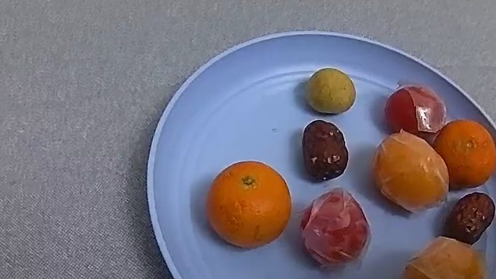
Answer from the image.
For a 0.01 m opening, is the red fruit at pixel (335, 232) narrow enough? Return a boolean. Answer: false
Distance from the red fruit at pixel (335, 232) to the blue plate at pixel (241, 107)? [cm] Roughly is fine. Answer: 9 cm or so.
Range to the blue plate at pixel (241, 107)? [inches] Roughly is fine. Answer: Depth: 10 in.
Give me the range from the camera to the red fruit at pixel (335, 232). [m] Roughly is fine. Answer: The red fruit at pixel (335, 232) sits about 0.21 m away.
